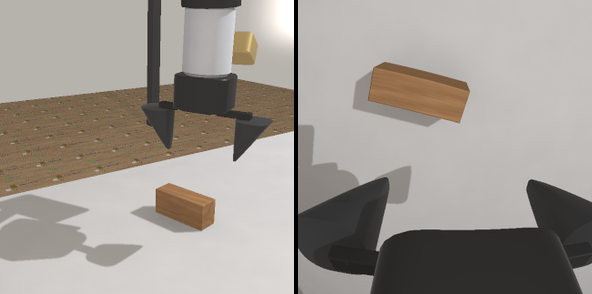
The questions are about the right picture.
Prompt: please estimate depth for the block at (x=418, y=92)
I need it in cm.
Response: The depth is 14.5cm.

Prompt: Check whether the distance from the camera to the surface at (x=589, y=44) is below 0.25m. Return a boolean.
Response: True

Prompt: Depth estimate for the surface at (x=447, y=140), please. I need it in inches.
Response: Depth: 7.7in.

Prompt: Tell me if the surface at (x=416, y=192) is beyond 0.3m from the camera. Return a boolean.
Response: False

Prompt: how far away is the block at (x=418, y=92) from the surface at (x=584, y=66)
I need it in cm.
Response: 14.3cm or so.

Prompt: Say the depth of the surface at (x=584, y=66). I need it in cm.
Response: Its depth is about 16.1cm.

